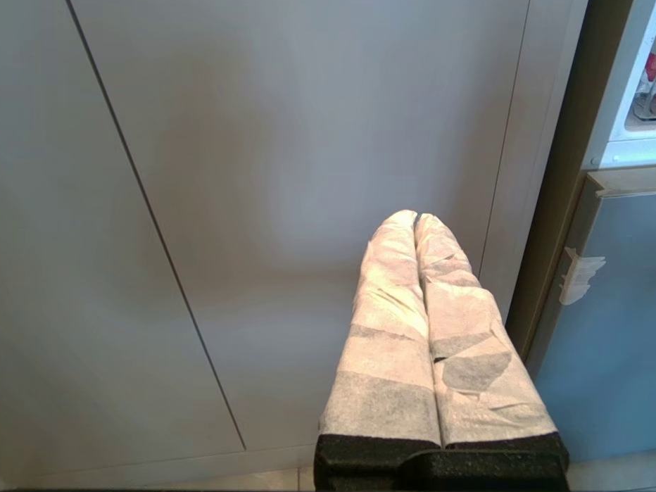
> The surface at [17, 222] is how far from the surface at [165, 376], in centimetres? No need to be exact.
36 centimetres
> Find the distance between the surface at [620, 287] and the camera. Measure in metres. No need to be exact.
0.64 metres
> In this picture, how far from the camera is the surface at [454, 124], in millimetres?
547 millimetres
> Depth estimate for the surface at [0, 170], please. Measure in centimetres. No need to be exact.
54 centimetres
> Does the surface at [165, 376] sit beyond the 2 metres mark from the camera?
no
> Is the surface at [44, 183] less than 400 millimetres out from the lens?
no
